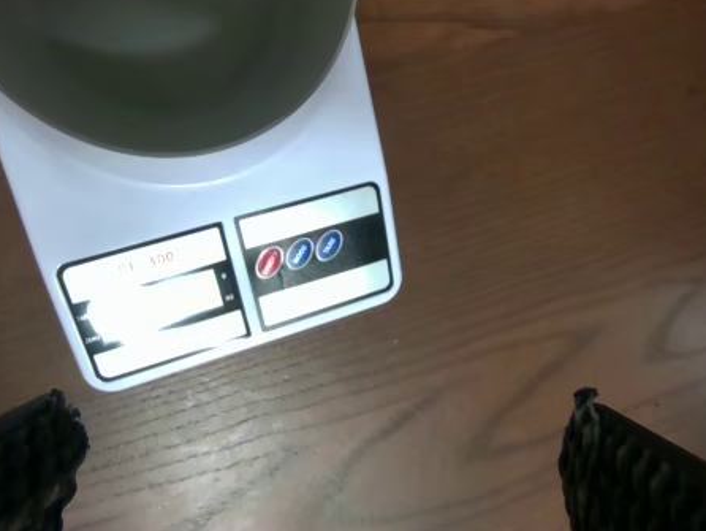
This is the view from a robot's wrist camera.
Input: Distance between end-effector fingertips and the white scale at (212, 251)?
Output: Around 139 millimeters
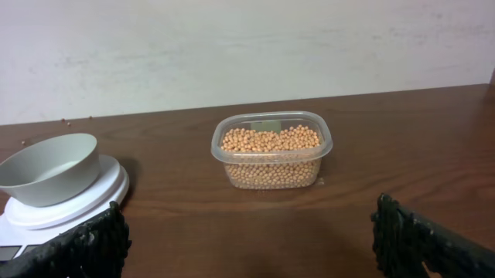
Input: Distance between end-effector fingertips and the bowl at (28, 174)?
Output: Around 397 millimeters
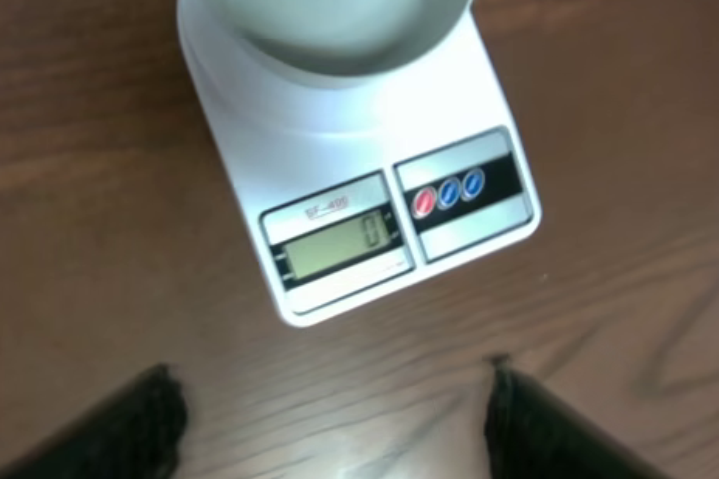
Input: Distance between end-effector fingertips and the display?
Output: Around 163 millimeters
